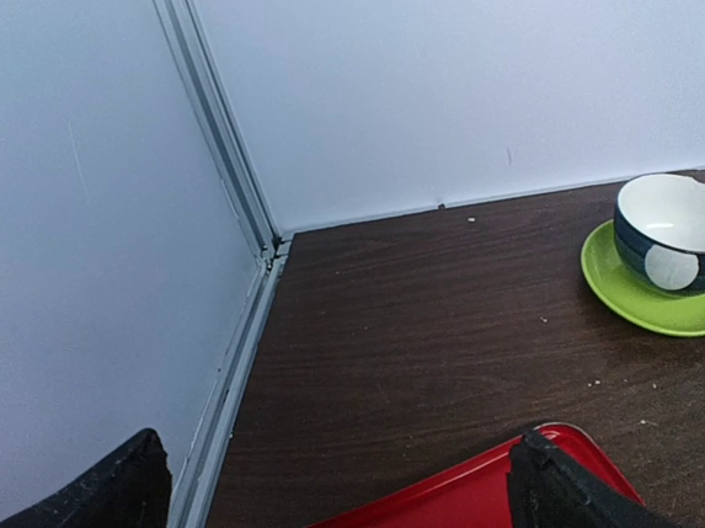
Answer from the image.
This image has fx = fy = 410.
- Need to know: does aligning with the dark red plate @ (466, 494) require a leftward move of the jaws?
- No.
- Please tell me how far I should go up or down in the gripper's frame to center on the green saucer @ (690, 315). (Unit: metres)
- Down: 0.055 metres.
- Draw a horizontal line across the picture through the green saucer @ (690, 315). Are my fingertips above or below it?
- Below.
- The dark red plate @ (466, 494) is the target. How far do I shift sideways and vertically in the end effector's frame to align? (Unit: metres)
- Right: 0.073 metres; down: 0.121 metres.
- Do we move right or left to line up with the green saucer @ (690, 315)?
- Right.
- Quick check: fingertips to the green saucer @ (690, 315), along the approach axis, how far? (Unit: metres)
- 0.125 metres.
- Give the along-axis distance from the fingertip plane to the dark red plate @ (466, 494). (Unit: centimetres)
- 5.8 centimetres.
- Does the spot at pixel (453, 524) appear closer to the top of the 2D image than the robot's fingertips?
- No.
